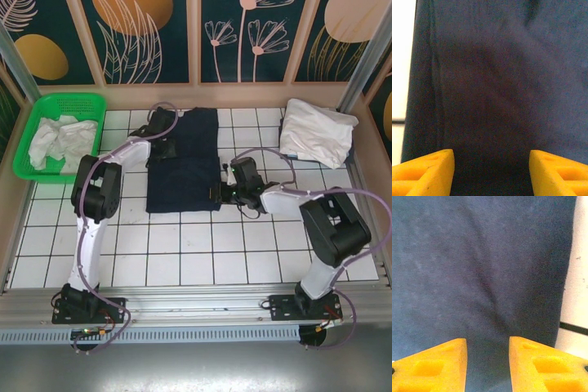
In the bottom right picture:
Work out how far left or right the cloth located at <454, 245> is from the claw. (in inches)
1.0in left
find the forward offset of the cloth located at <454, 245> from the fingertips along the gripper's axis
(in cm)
8.8cm
